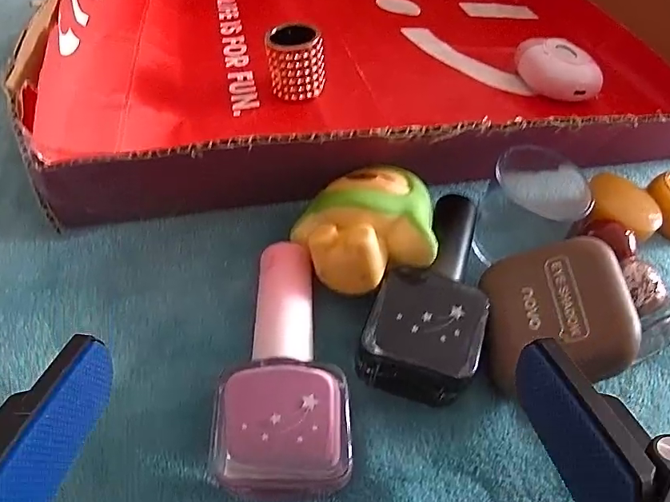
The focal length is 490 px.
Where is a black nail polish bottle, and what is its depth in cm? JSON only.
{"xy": [421, 338], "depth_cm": 13.1}
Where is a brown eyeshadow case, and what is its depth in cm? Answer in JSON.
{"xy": [560, 323], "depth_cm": 12.9}
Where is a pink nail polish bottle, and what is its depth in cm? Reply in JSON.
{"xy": [283, 411], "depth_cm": 11.4}
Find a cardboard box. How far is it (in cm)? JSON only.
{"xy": [283, 181], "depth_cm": 17.2}
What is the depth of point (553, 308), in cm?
13.3
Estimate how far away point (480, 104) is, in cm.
24.1
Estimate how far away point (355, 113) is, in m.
0.23
